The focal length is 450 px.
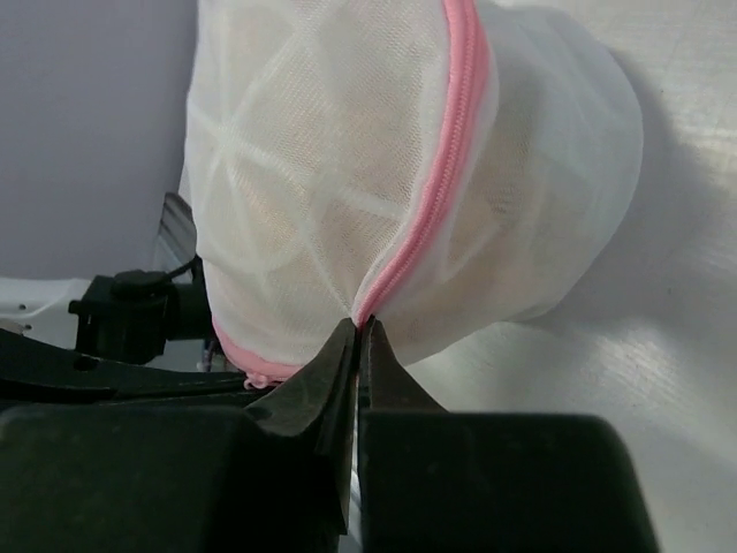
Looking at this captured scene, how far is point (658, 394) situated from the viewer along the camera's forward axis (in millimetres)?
199

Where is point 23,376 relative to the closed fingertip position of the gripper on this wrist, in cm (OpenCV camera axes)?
(-12.3, 1.8, 1.3)

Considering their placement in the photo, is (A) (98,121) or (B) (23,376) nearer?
(B) (23,376)

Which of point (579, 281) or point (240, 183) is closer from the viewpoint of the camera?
point (240, 183)

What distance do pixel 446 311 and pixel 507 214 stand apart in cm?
3.9

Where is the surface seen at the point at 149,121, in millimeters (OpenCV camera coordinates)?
(-332, -222, 652)

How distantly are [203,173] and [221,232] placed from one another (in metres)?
0.024

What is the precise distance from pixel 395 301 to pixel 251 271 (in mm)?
52

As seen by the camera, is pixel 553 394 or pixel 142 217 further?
pixel 142 217

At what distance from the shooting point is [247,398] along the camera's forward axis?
0.165 meters

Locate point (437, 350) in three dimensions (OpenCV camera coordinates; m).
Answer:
(0.023, 0.029, 0.174)

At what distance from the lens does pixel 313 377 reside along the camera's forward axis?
0.309ft

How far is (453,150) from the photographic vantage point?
0.115m

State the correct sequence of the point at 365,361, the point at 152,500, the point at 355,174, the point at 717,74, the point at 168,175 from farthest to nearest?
the point at 168,175
the point at 717,74
the point at 355,174
the point at 365,361
the point at 152,500

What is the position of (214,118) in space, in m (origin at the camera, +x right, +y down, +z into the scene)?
(-0.055, -0.053, 0.153)

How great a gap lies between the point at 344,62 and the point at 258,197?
0.161 feet

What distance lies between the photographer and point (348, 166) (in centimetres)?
13.0

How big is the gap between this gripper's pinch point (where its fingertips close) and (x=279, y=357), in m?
0.033

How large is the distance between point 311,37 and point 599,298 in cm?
17.5

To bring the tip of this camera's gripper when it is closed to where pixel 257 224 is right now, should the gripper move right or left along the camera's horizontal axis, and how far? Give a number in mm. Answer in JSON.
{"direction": "left", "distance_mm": 34}

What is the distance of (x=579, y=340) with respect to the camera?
226mm

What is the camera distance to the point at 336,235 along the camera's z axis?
0.136 metres

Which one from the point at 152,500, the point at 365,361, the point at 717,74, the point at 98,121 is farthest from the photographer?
the point at 98,121

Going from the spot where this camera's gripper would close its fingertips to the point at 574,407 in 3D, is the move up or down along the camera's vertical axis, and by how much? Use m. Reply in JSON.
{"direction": "down", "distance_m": 0.048}

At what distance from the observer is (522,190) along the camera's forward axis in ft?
0.474

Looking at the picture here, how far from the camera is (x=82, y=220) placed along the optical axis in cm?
65.4

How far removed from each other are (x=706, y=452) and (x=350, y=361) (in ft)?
0.559
